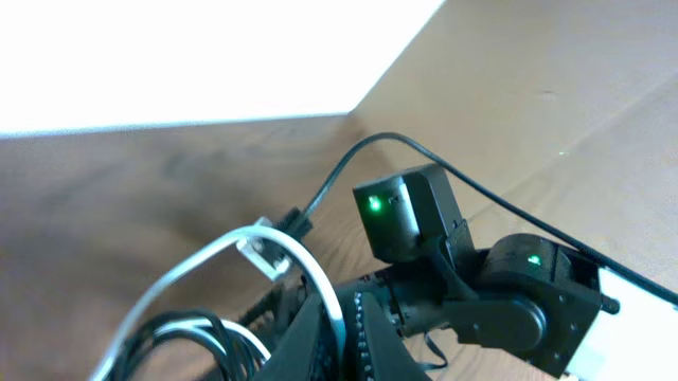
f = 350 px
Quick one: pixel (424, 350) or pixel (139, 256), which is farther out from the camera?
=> pixel (424, 350)
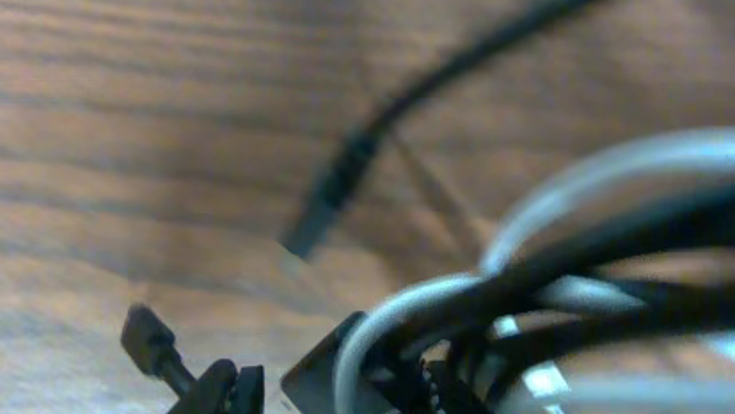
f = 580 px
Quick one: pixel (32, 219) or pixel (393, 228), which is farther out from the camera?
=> pixel (393, 228)
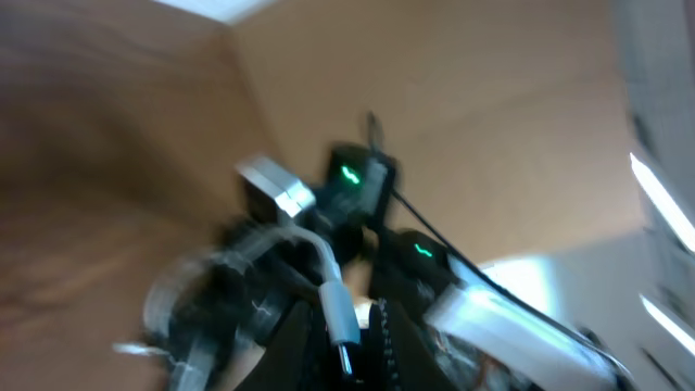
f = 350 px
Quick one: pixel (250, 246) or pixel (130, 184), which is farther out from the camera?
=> pixel (130, 184)
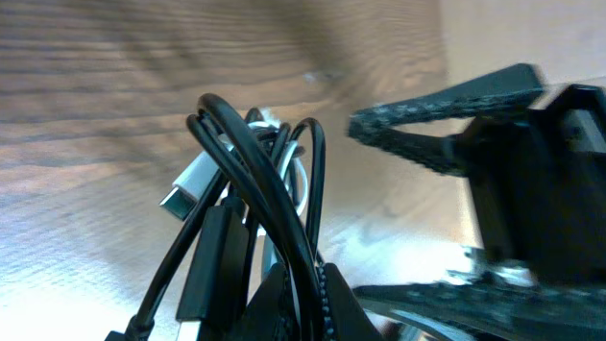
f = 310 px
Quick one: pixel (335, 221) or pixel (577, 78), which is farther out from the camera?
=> pixel (577, 78)
